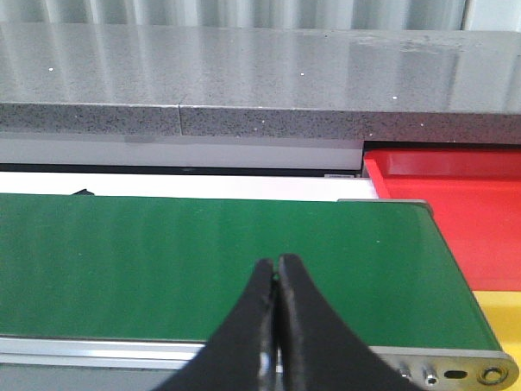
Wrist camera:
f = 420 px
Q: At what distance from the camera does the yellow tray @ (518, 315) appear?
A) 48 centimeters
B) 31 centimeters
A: B) 31 centimeters
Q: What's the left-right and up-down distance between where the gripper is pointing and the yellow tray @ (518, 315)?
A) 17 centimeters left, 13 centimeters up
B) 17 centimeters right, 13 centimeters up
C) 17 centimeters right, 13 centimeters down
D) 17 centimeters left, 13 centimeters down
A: C) 17 centimeters right, 13 centimeters down
